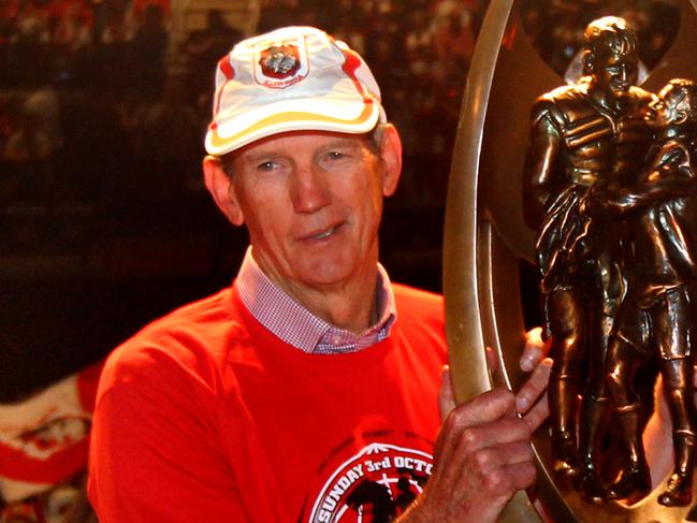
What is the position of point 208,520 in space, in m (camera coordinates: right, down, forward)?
(-0.15, 0.28, 1.27)

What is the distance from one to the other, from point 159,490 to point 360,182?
0.41m

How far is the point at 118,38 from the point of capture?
6.54 feet

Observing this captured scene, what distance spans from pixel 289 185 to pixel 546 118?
40cm

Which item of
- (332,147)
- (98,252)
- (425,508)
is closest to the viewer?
(425,508)

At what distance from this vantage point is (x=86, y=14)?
201 cm

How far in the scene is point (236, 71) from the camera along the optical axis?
4.45 feet

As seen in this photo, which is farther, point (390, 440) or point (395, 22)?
point (395, 22)

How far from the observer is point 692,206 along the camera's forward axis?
947 mm

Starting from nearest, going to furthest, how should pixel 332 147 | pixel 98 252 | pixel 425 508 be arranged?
pixel 425 508
pixel 332 147
pixel 98 252

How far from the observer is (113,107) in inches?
77.9

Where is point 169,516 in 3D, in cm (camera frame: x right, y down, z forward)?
(-20, 28, 126)

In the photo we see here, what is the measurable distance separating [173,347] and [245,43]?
368 millimetres

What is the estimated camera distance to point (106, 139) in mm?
1982

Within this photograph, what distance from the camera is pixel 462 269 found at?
1088 mm

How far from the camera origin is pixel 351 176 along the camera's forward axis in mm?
1335

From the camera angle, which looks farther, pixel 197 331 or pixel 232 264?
pixel 232 264

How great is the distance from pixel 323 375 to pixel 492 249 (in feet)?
1.16

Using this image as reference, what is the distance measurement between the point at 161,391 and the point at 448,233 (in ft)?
1.31

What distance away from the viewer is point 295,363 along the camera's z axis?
136 centimetres

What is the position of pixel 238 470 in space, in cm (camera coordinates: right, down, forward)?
(-12, 23, 129)

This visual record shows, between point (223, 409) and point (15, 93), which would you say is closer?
point (223, 409)

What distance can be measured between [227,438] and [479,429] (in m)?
0.35
